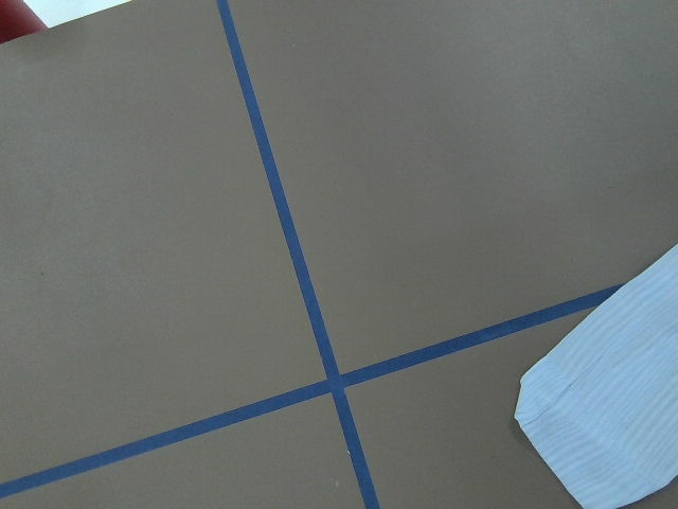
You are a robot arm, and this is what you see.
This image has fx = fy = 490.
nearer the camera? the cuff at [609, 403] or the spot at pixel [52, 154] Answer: The cuff at [609, 403].
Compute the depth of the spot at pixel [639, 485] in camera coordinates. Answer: 0.340 meters.
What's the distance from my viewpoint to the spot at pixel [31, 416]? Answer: 0.383 meters.
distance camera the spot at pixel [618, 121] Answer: 0.407 meters.
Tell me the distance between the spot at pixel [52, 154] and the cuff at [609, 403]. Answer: 0.498 meters.
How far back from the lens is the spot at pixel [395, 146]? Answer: 0.415 meters.
